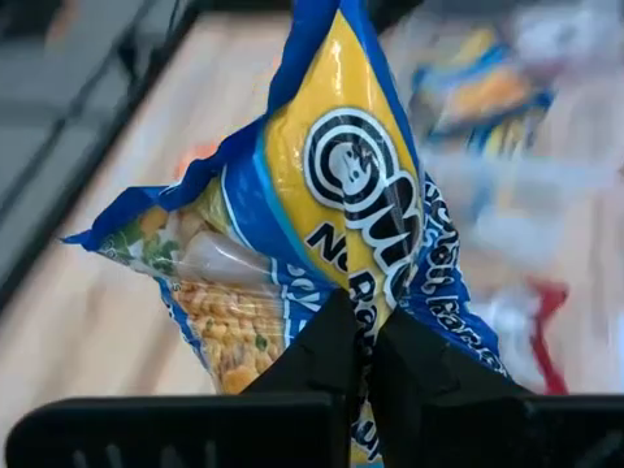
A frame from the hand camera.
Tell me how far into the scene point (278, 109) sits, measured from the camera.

Depth: 10 centimetres.

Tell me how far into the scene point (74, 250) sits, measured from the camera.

Depth: 49 centimetres.

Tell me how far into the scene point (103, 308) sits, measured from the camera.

Depth: 44 centimetres.

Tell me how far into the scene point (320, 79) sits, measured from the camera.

Depth: 9 centimetres.

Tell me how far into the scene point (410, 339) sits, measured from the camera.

Depth: 8 centimetres.

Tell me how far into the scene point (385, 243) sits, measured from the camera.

Depth: 9 centimetres.

